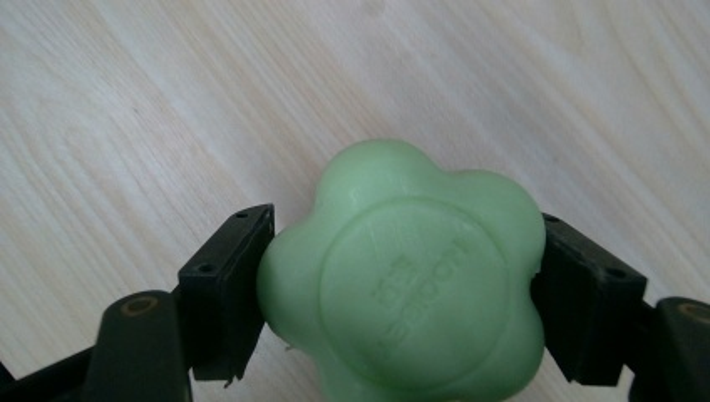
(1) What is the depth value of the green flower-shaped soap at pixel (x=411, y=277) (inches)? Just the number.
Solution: 2.7
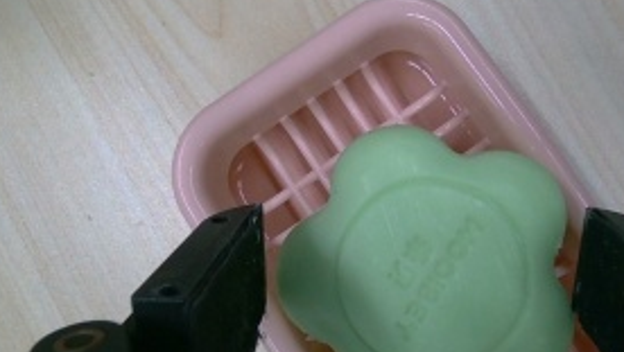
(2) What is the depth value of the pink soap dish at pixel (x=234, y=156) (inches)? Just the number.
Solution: 5.2
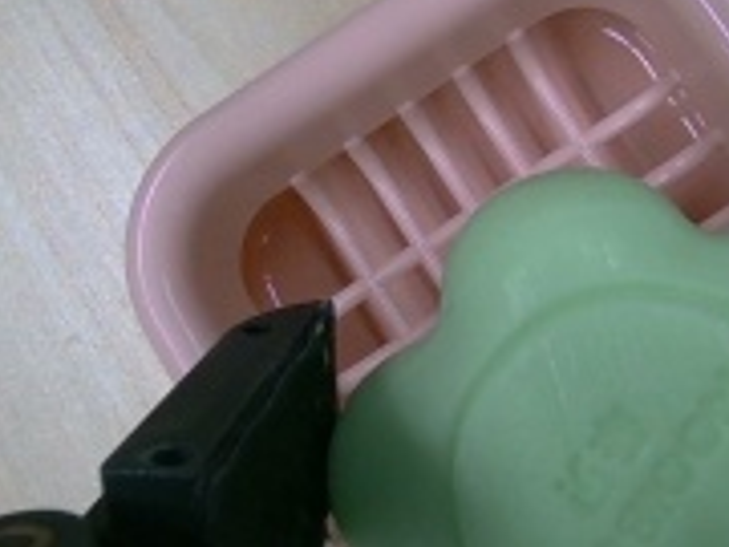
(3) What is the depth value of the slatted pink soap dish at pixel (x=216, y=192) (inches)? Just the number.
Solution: 4.6
